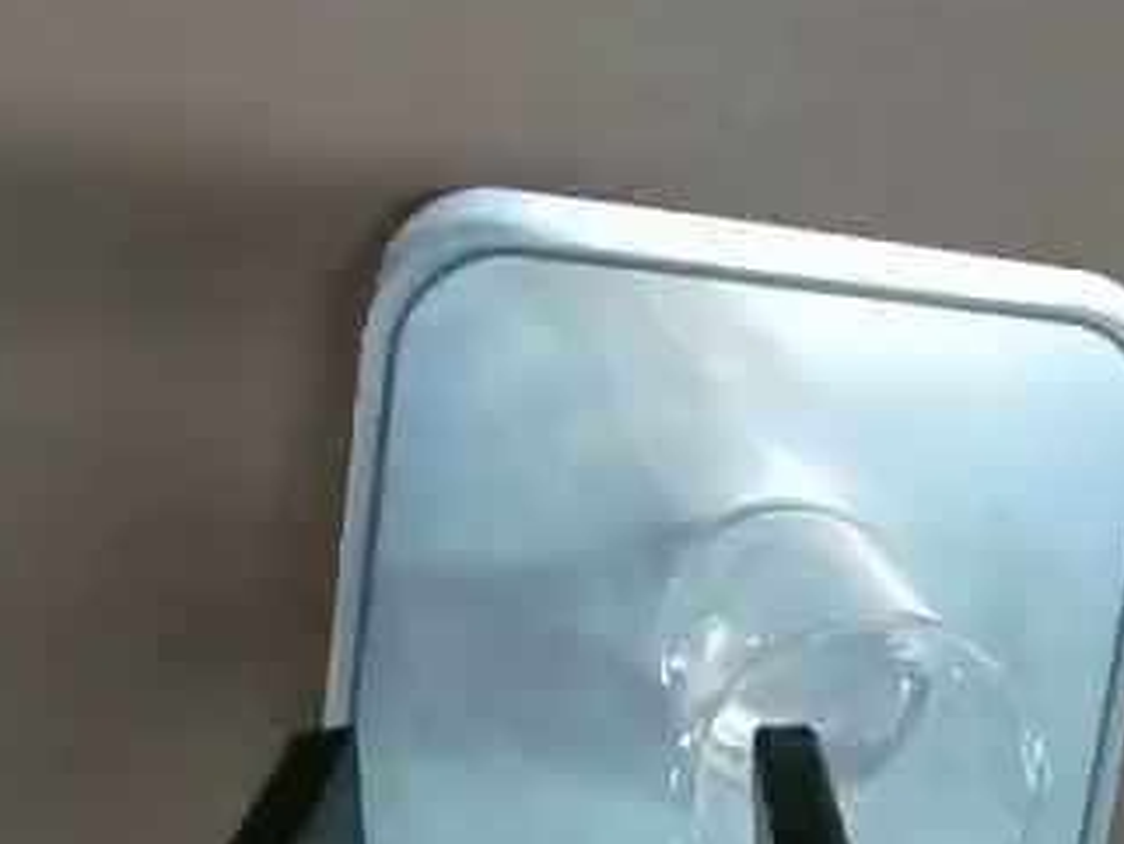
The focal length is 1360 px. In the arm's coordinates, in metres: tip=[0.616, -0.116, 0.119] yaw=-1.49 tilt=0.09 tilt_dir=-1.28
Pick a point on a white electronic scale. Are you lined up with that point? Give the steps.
White electronic scale: pixel (432, 611)
Spot straight below the gripper: (548, 581)
Gap right in the image ~ -0.019 m
Gap up in the image ~ -0.004 m
Image right, in the arm's axes = (cos(yaw), sin(yaw)) = (cos(-1.49), sin(-1.49)) = (0.081, -0.997)
Image up, in the arm's axes = (-sin(yaw), cos(yaw)) = (0.997, 0.081)
Move = gap right * image right + gap up * image up = -0.019 * (0.081, -0.997) + (-0.004) * (0.997, 0.081) = (-0.006, 0.019) m
New position = tip + move = (0.616, -0.116) + (-0.006, 0.019) = (0.610, -0.097) m
Length of the move = sqrt((-0.006)**2 + 0.019**2) = 0.01992 m
Lined up (within 0.02 m)? 0.01992 < 0.02, so yes
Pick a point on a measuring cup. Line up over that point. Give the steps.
Measuring cup: pixel (863, 684)
Spot straight below the gripper: (548, 581)
Gap right in the image ~ 0.047 m
Gap up in the image ~ -0.009 m
Image right, in the arm's axes = (cos(yaw), sin(yaw)) = (cos(-1.49), sin(-1.49)) = (0.081, -0.997)
Image up, in the arm's axes = (-sin(yaw), cos(yaw)) = (0.997, 0.081)
Move = gap right * image right + gap up * image up = 0.047 * (0.081, -0.997) + (-0.009) * (0.997, 0.081) = (-0.005, -0.048) m
New position = tip + move = (0.616, -0.116) + (-0.005, -0.048) = (0.611, -0.164) m
Length of the move = sqrt((-0.005)**2 + (-0.048)**2) = 0.048 m
Lined up already (within 0.02 m)? 0.048 >= 0.02, so no
